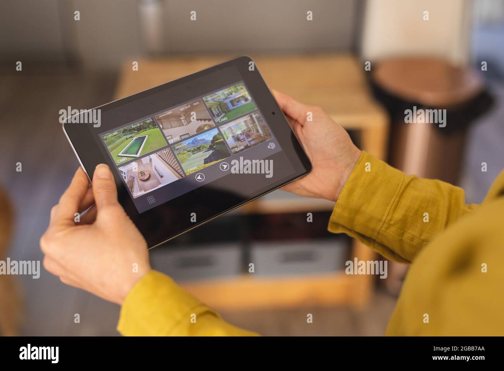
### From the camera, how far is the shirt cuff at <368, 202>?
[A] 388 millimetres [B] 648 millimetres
B

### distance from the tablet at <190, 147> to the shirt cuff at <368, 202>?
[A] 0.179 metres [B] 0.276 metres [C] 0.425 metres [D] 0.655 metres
A

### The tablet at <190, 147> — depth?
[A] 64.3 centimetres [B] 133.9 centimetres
A

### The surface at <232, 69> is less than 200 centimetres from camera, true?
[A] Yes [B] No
A

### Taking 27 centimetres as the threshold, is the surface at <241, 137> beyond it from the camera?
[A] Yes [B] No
A

